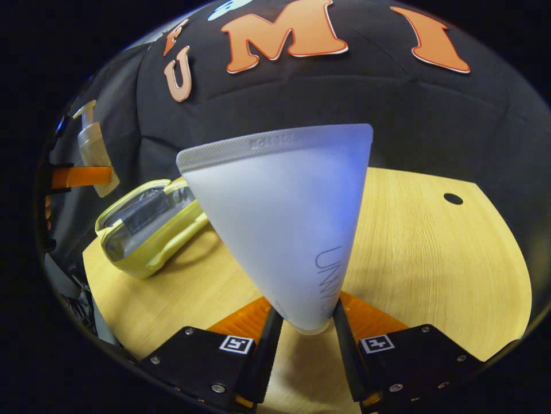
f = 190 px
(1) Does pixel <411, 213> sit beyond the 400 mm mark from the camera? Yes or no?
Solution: No.
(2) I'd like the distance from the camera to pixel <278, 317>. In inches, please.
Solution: Approximately 4.2 in.
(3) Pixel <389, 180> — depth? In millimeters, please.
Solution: Approximately 395 mm.
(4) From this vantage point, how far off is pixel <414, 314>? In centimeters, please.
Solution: Approximately 13.0 cm.
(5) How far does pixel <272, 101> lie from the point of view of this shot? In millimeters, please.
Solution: Approximately 448 mm.
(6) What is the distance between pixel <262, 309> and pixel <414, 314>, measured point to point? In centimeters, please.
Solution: Approximately 17.4 cm.
